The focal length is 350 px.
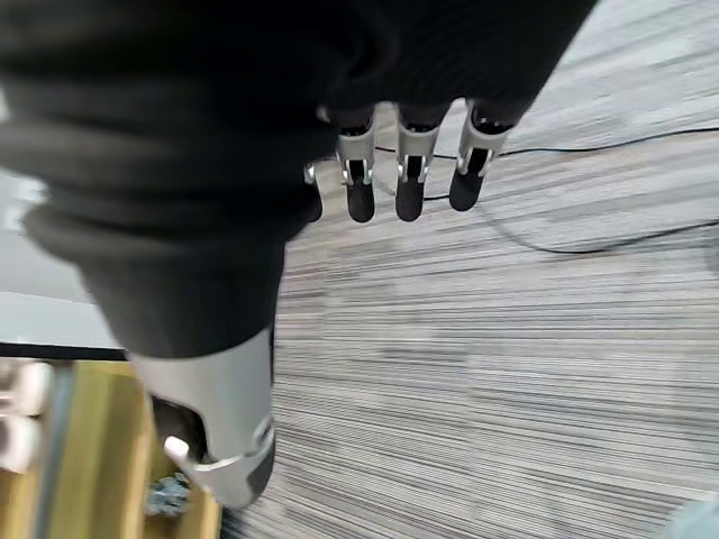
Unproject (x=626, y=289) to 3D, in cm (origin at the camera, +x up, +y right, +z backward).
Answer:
(-0.2, 42.0, -52.6)

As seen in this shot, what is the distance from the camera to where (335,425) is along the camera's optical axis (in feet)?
2.557

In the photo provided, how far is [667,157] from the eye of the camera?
52.3 centimetres

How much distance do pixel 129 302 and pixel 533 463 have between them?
0.653 meters

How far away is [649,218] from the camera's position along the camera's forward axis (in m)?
0.524

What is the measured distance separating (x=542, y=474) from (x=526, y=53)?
0.639 meters

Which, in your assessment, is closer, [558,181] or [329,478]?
[558,181]

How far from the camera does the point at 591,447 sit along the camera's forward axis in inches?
20.26

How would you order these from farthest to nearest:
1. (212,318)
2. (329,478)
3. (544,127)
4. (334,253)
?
(334,253) → (329,478) → (544,127) → (212,318)

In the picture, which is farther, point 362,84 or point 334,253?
point 334,253

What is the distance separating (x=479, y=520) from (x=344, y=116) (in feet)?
2.236

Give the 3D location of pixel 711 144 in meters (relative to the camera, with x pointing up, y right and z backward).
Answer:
(0.204, 0.524, -0.494)

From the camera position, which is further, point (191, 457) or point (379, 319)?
point (379, 319)

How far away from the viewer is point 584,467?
0.514 meters

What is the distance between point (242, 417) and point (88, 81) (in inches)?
2.38

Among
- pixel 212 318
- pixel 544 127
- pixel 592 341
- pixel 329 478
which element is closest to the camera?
pixel 212 318

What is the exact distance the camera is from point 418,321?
71.2 centimetres

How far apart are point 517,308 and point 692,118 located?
1.208 feet

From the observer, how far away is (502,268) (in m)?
0.636

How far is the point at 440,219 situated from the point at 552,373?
1.126 feet

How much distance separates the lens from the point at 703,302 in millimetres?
473

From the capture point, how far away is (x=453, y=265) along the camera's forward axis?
2.266ft

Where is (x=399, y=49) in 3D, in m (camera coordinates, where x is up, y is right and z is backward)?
(0.039, 0.009, -0.058)
